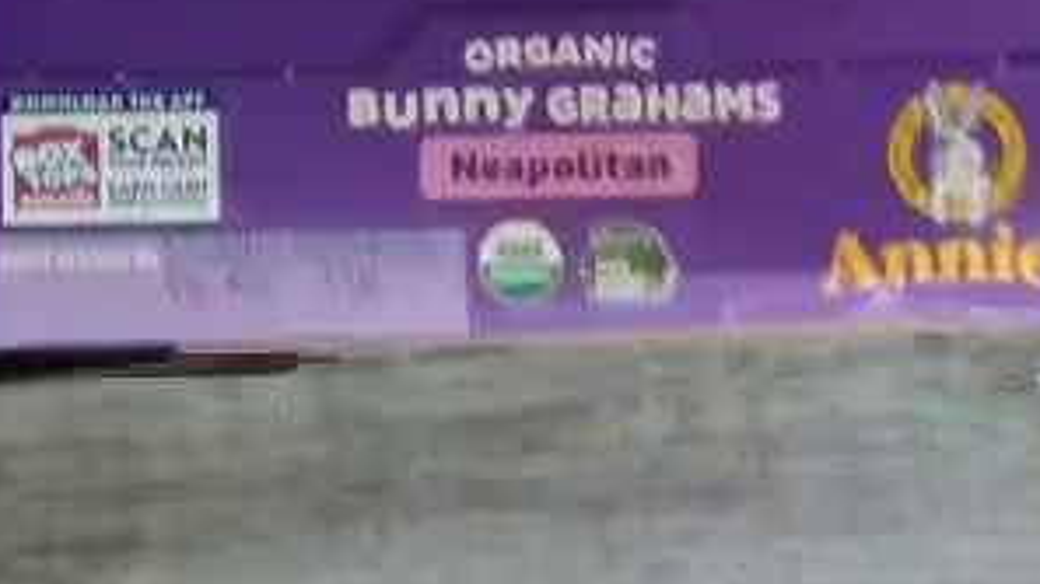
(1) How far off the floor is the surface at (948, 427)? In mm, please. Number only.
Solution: 0
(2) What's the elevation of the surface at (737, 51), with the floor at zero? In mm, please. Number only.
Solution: 275
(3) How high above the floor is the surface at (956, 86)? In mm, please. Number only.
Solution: 274
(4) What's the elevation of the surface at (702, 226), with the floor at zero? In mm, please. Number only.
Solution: 275
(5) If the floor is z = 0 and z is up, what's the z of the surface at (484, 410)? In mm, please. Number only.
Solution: 0
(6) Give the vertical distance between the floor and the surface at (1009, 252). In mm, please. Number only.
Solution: 273
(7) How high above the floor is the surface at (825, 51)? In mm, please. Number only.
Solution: 275
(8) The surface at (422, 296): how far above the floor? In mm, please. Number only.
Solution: 274
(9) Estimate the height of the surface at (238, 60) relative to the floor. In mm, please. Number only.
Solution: 276
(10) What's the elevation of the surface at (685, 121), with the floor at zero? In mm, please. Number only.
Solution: 275
